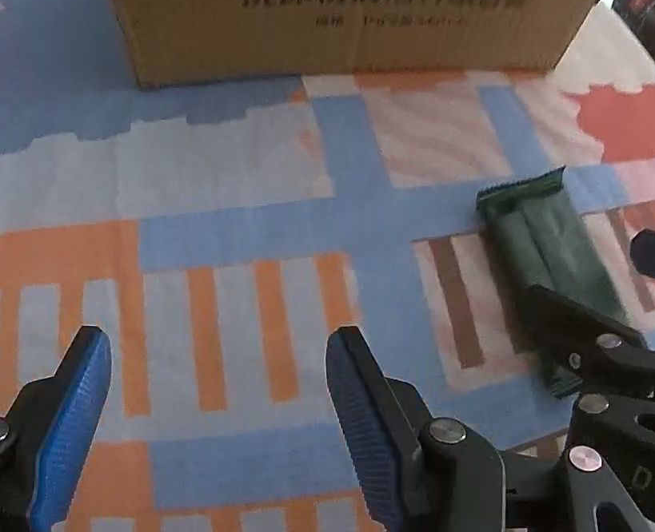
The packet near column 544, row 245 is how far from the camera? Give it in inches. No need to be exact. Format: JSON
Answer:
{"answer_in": 7}
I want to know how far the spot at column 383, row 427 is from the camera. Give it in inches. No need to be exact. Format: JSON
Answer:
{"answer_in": 3}
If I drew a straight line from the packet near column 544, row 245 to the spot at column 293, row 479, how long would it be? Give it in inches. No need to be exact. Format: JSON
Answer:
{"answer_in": 5}
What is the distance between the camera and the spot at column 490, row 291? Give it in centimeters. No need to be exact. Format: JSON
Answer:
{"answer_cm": 19}
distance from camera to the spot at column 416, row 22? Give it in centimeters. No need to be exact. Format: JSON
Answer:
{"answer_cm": 20}
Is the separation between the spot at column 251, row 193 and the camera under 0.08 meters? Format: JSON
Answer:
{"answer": false}
